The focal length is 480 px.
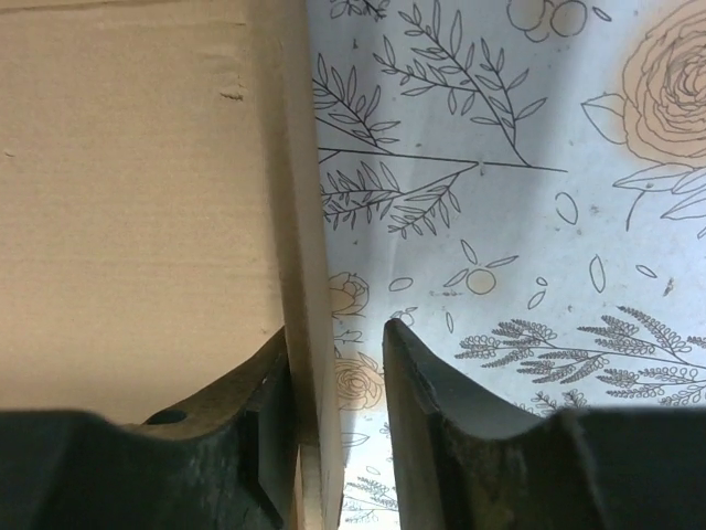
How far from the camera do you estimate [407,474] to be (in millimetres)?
89

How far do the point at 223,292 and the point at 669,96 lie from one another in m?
0.143

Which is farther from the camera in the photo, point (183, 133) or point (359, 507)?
point (359, 507)

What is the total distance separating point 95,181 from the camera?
153 millimetres

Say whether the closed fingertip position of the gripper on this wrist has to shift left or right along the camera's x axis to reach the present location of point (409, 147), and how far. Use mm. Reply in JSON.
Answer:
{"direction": "right", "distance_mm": 19}

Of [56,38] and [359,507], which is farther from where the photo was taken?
[359,507]

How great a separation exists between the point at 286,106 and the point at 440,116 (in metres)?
0.042

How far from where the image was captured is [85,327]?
0.599 ft

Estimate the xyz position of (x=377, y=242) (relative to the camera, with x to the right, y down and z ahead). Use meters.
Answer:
(0.008, -0.007, 0.152)

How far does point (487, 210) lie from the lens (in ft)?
0.466

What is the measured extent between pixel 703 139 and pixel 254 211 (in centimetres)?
12.6

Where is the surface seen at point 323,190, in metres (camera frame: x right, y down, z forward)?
(-0.009, -0.023, 0.146)

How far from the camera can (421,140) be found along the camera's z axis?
0.135 metres

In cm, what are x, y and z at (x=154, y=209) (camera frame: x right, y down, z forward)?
(-6.5, -1.8, 15.5)

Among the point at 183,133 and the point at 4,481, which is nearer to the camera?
the point at 4,481

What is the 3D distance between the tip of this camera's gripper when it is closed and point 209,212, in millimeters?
57

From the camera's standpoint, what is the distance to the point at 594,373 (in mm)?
163

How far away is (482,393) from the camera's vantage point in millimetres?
87

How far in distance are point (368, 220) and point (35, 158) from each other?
11.0cm

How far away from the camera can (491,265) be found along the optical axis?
15.0 cm

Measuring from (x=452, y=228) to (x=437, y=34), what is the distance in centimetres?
5.4

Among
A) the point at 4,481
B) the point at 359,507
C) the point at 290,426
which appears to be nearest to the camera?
the point at 4,481

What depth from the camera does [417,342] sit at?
11.9cm

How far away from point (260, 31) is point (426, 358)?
0.310 ft

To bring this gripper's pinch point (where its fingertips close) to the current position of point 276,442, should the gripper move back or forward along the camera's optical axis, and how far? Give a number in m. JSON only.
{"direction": "back", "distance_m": 0.062}

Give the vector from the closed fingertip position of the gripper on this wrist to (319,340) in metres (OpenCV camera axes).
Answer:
(-0.008, 0.003, -0.004)

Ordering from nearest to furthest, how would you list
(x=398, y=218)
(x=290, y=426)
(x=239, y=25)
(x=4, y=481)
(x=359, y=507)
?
(x=4, y=481) → (x=290, y=426) → (x=239, y=25) → (x=398, y=218) → (x=359, y=507)
